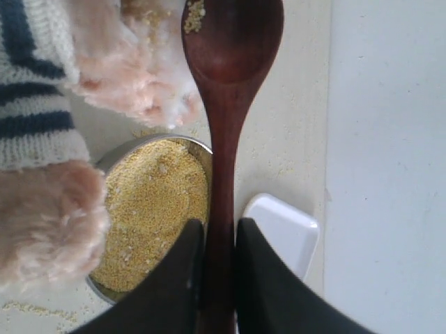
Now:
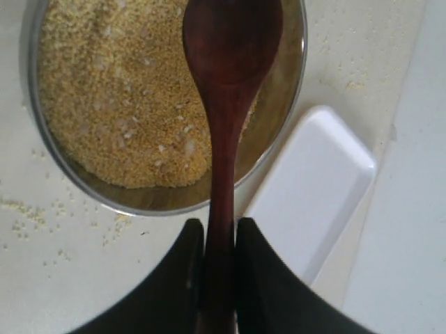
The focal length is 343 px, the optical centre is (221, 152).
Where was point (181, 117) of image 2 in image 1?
[158, 238]
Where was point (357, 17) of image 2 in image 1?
[274, 129]
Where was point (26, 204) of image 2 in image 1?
[65, 311]
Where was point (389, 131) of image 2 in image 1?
[324, 194]
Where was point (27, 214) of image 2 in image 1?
[65, 317]
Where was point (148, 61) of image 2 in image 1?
[134, 211]
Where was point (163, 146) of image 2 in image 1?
[149, 260]
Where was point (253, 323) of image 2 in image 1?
on the gripper
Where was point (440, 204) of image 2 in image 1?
[372, 248]
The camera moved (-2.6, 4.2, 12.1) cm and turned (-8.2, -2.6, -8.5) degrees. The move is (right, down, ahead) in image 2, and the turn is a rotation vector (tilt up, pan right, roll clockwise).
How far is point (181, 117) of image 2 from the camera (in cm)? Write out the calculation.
In image 1: (158, 238)
Lens distortion: small
Without the rotation = (158, 238) rotated by (8.2, 2.6, 8.5) degrees = (167, 178)
Shift in y = 178 - 117 = 61 px
Pixels from centre = 178 - 152 = 26 px
Depth = (focal length × move down - pixels from centre × move ahead) / shift = (343 × 4.2 - 26 × 12.1) / 61 = (1440.6 - 314.6) / 61 = 1126 / 61 = 18.5 cm
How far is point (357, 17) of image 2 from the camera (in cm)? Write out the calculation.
In image 1: (274, 129)
Lens distortion: small
Without the rotation = (274, 129) rotated by (8.2, 2.6, 8.5) degrees = (298, 88)
Shift in y = 88 - 17 = 71 px
Pixels from centre = 88 - 152 = -64 px
Depth = (focal length × move down - pixels from centre × move ahead) / shift = (343 × 4.2 - (-64) × 12.1) / 71 = (1440.6 - (-774.4)) / 71 = 2215 / 71 = 31.2 cm
